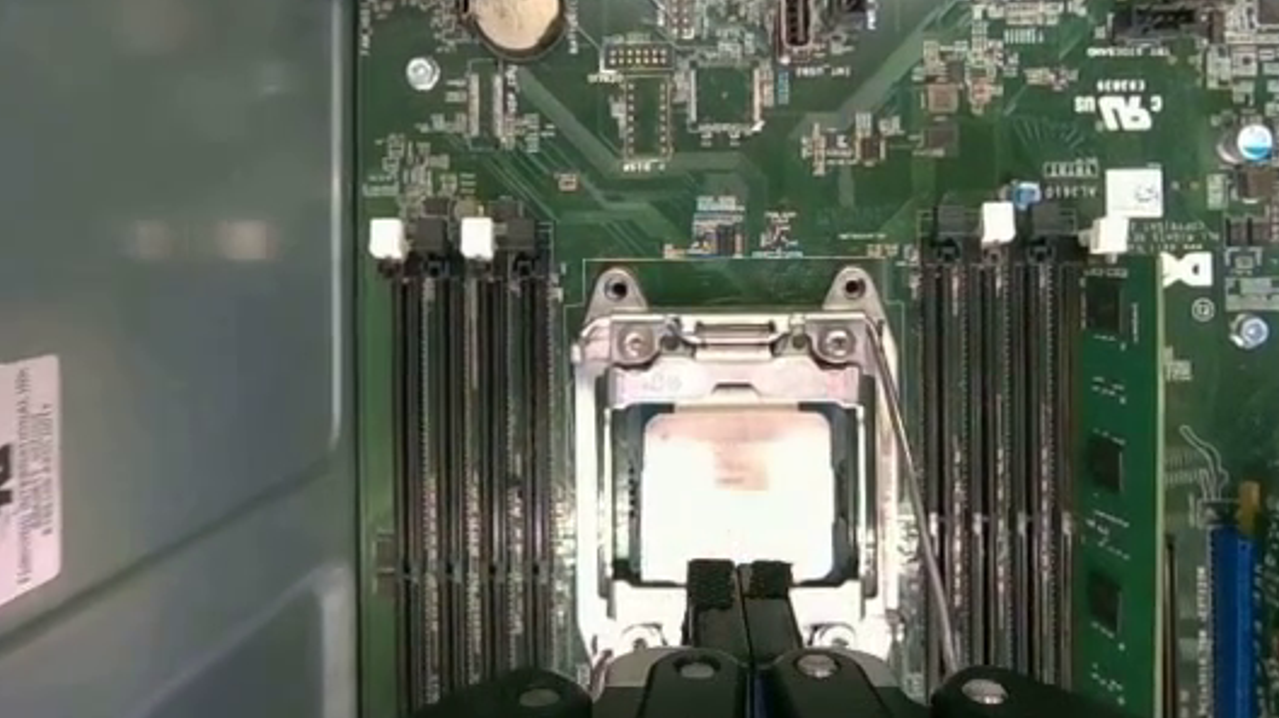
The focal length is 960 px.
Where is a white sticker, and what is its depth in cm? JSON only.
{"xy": [10, 516], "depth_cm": 12.0}
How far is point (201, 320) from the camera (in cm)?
16.6
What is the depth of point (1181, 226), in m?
0.224
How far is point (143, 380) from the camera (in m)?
0.148
